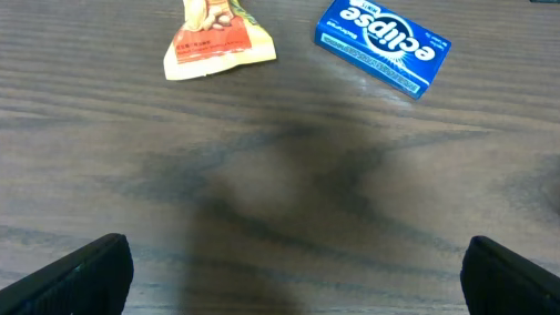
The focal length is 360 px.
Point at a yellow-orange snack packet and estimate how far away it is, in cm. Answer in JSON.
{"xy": [221, 39], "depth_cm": 21.0}
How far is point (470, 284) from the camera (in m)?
0.09
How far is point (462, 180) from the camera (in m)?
0.21
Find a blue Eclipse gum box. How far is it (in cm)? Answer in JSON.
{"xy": [369, 36], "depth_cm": 21.5}
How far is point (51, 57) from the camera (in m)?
0.23
